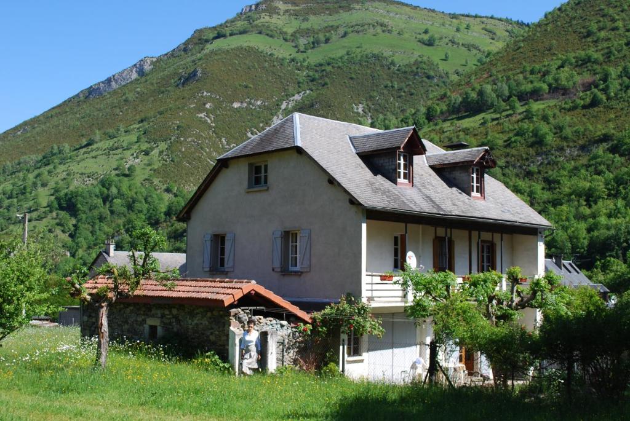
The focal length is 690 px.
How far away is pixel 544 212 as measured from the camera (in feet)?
224

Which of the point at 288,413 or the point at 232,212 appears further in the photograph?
the point at 232,212

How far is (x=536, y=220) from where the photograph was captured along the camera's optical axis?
2911 centimetres

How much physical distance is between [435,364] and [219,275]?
11.7m

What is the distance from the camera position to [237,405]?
14.0m

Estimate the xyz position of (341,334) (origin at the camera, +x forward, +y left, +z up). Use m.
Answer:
(20.48, -0.79, -3.69)

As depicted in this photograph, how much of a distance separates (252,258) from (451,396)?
11.7 meters

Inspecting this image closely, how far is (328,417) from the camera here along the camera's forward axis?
524 inches

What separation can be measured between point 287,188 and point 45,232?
52730 millimetres

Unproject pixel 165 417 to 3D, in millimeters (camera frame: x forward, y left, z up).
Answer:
(12930, 2797, -3875)

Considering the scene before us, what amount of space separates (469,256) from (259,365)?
36.5ft

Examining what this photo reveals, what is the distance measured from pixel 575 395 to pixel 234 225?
1517 centimetres

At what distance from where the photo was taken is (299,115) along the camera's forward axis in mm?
25906

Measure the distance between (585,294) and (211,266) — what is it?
44.8 ft

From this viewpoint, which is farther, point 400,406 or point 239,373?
point 239,373

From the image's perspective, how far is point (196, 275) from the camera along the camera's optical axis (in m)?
27.8

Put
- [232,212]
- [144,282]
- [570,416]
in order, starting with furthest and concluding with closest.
[232,212]
[144,282]
[570,416]

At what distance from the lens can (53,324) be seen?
4091 centimetres

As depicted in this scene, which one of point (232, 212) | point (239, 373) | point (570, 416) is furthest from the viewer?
point (232, 212)

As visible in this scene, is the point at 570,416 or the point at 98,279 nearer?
the point at 570,416

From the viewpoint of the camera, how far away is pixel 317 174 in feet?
76.3

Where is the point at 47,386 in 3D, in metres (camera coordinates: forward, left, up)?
(14.98, 5.82, -3.82)

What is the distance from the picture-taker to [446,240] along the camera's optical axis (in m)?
25.5
